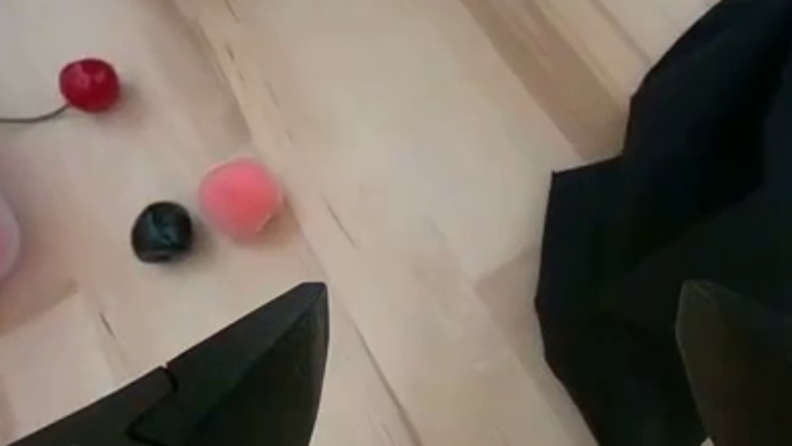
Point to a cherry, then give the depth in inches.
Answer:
(x=89, y=82), 11 inches
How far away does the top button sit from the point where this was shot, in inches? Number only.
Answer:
Not in the image.
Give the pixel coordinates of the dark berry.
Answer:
(x=162, y=232)
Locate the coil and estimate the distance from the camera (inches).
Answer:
Not visible.
